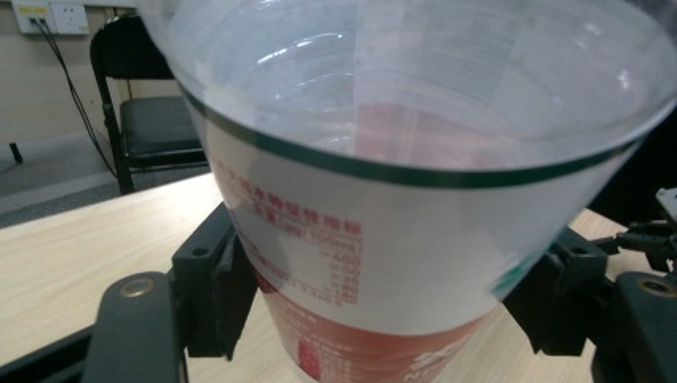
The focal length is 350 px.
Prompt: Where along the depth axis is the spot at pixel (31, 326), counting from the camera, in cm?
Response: Close to 26.3 centimeters.

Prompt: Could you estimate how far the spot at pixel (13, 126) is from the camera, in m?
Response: I'd estimate 1.130 meters.

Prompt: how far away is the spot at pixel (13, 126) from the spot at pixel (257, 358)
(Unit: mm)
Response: Around 1366 millimeters, point to point.

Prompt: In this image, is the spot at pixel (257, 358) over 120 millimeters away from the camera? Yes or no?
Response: Yes.

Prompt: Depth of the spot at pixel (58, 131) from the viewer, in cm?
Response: Roughly 121.4 centimeters.

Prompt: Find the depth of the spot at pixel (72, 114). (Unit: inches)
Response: Its depth is about 47.6 inches.

